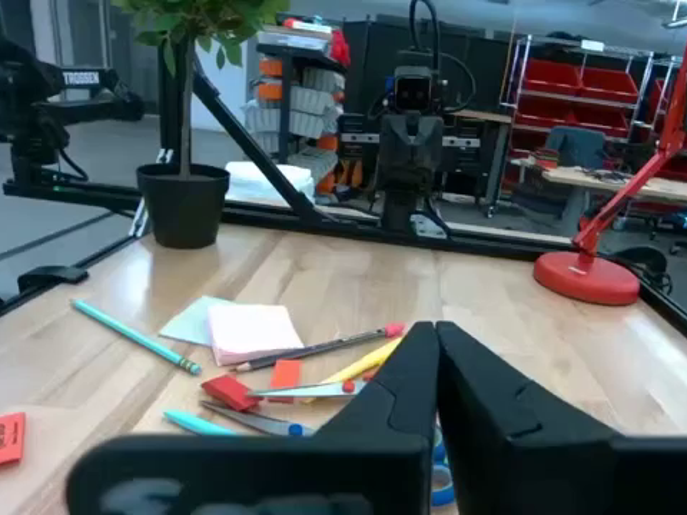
To line up the gripper with the blue scissors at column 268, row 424, which way, left or right, should the gripper be moved in the camera's view?
left
If I drag the blue scissors straight away from the red block eraser at column 2, row 445, which way does it move in the image, left or right?
right
Measuring in pixels up from the bottom edge of the photo, is the red block eraser at column 2, row 445 at a lesser height than the orange block eraser at column 288, row 366?
yes
Suppose someone nudged the orange block eraser at column 288, row 366 farther from the gripper. In the camera's view, would it shift right or left?
left
